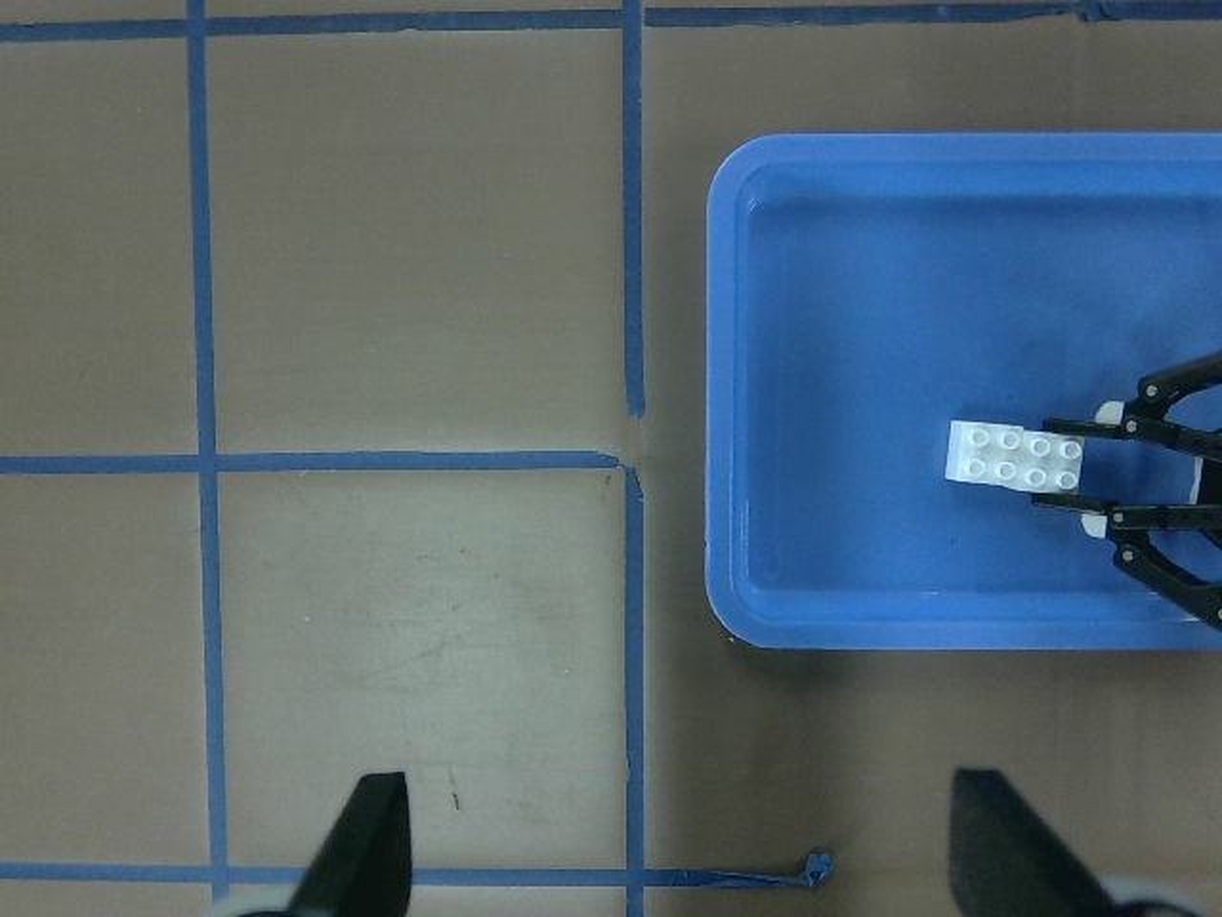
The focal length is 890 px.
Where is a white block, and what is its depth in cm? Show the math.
Pixel: (1012, 457)
Endpoints: (949, 447), (1079, 468)
Apparent size = √((1079 - 949)² + (468 - 447)²) = 132 px
Physical size ≈ 6.7 cm
Depth = focal length · physical size / apparent size = 890 · 6.7 / 132 = 45.2 cm
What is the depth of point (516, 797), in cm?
50.5
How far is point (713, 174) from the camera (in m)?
0.483
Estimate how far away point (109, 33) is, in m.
0.487
